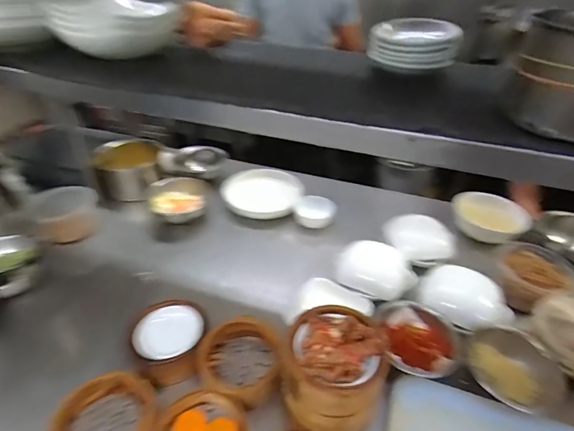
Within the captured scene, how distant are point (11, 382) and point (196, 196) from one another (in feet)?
1.91

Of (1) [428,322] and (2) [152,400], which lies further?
(1) [428,322]

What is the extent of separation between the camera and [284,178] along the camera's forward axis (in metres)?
1.06

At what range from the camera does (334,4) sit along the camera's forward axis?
5.220 feet

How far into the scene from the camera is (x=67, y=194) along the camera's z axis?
958 millimetres

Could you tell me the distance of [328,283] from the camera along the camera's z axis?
81.1 cm

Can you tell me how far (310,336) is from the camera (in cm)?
50.8

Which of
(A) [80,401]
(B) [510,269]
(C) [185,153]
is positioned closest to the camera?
(A) [80,401]

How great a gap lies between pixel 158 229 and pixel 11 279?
1.215 ft

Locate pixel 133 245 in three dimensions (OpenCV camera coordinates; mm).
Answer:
(-437, 86, 1019)

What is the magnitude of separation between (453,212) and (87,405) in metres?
0.93

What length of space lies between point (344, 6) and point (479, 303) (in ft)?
4.52

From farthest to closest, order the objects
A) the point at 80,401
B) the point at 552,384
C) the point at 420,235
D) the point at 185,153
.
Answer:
the point at 185,153, the point at 420,235, the point at 552,384, the point at 80,401

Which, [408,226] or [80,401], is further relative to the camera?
[408,226]

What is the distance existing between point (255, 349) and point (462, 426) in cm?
35.3

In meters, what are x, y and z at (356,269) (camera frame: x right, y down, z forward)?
(0.150, 0.117, 0.779)

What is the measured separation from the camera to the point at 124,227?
1039mm

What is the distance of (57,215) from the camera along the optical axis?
94.9 centimetres

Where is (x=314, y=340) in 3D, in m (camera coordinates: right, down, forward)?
(0.038, 0.174, 0.500)

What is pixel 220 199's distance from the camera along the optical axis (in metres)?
1.04

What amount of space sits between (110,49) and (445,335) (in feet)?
2.45

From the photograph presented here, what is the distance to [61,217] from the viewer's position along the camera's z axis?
0.95m

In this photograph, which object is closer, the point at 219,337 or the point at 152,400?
the point at 152,400
